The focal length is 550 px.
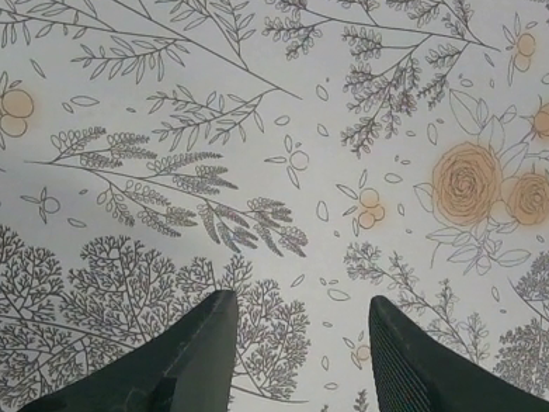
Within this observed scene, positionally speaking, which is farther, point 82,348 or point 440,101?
point 440,101

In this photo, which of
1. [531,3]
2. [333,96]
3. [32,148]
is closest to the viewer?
[32,148]

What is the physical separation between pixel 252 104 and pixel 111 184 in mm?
62

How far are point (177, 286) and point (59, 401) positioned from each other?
146 mm

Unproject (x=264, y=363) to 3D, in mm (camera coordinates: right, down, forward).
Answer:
(-4, 68, 236)

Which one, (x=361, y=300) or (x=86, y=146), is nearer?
(x=86, y=146)

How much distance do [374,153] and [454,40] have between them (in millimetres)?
63

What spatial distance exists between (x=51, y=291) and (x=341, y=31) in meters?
0.153

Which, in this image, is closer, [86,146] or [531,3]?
[86,146]

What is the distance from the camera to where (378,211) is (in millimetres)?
244

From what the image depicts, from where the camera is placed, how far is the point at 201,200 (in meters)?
0.220

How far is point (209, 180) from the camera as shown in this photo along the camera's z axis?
0.723 feet

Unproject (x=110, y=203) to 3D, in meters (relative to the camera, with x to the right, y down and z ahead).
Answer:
(-0.061, -0.001, 0.210)

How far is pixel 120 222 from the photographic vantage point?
21.2 cm

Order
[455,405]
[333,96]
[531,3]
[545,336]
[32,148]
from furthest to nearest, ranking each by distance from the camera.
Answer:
[545,336] > [531,3] > [333,96] > [32,148] > [455,405]

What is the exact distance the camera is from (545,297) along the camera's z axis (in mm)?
280

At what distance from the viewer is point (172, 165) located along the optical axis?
8.47 inches

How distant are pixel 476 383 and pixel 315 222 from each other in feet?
0.510

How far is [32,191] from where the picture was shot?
0.662 ft

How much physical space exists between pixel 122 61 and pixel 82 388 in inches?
5.86

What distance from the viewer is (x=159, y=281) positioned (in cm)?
21.9

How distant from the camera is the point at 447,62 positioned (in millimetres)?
246

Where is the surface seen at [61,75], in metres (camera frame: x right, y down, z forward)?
(-0.075, -0.046, 0.200)
